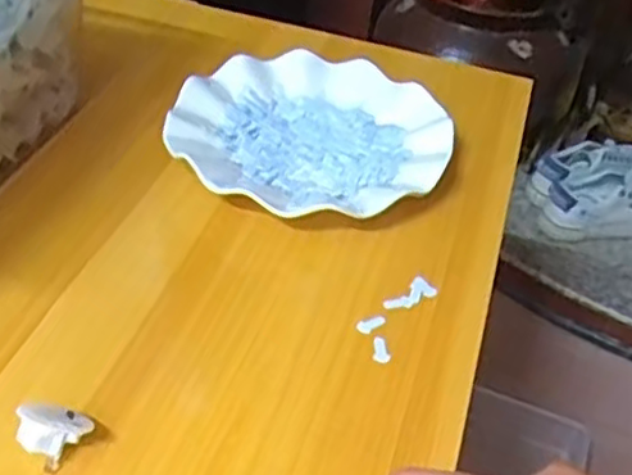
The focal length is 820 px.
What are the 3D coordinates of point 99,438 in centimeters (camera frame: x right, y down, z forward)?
(-9.9, 9.1, 37.3)

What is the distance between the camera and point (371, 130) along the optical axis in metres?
0.576

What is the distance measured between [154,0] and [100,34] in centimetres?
9.4

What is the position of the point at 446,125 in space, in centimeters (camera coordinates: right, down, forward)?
(9.1, -7.8, 56.5)

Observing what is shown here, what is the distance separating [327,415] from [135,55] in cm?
34.9

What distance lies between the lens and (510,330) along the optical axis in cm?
114.0

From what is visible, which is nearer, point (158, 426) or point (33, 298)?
point (158, 426)

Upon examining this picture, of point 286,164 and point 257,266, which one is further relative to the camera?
point 286,164

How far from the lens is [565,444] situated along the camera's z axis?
999 millimetres

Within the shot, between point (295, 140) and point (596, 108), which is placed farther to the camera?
point (596, 108)

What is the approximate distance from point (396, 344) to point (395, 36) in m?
0.919

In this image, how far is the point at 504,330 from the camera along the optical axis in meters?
1.139

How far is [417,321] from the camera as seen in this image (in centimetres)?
45.0

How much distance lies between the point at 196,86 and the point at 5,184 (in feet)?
0.480

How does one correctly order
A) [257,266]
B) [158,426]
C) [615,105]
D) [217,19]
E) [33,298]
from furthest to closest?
1. [615,105]
2. [217,19]
3. [257,266]
4. [33,298]
5. [158,426]

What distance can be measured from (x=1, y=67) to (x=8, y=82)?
0.013m

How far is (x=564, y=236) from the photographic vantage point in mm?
1233

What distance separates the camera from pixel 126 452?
371mm

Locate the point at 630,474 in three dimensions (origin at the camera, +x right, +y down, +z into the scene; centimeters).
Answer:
(38.6, 29.1, 100.2)

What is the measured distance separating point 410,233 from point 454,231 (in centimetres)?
2.9

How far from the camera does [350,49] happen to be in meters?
0.690

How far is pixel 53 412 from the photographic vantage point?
1.176 ft

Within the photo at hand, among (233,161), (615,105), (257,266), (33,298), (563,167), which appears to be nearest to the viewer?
(33,298)
